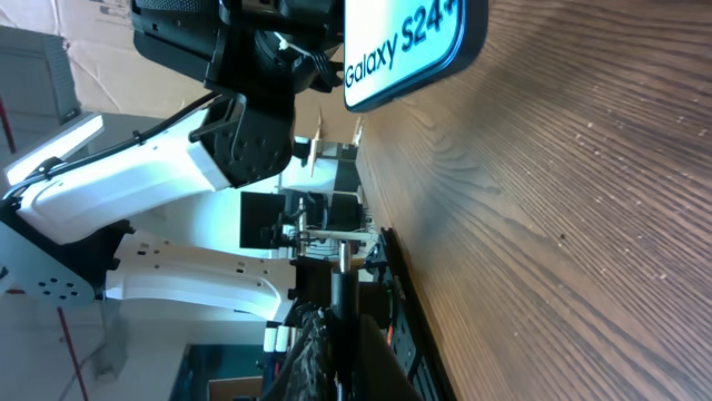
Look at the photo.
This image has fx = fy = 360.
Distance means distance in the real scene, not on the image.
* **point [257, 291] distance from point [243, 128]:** 22 centimeters.
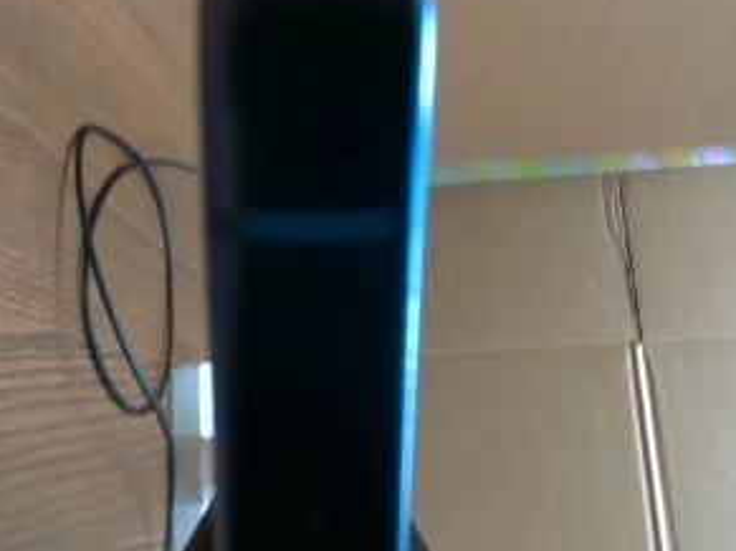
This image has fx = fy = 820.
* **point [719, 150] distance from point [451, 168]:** 33 centimeters.
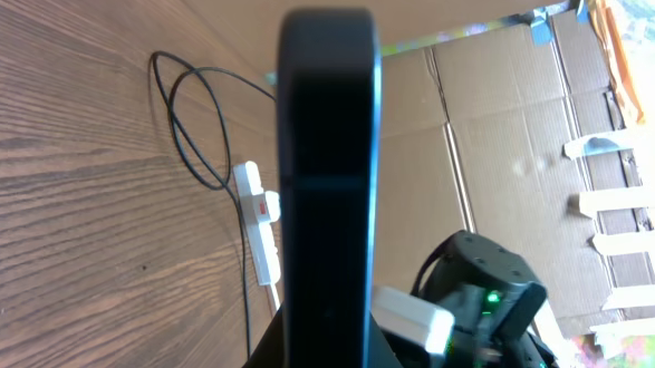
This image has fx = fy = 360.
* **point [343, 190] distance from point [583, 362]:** 116 centimeters.
